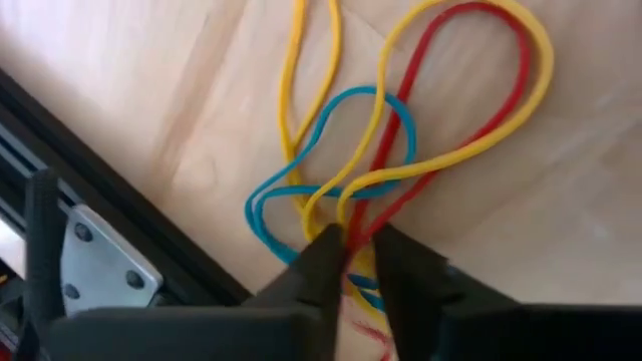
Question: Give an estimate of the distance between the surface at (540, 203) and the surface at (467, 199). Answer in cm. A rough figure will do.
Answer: 2 cm

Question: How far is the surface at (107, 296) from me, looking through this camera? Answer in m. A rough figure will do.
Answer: 0.14 m

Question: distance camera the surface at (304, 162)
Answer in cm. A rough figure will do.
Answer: 11 cm

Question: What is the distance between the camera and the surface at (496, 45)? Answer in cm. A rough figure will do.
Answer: 7 cm

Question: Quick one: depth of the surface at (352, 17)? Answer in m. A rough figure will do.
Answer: 0.08 m

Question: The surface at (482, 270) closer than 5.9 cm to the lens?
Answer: Nope

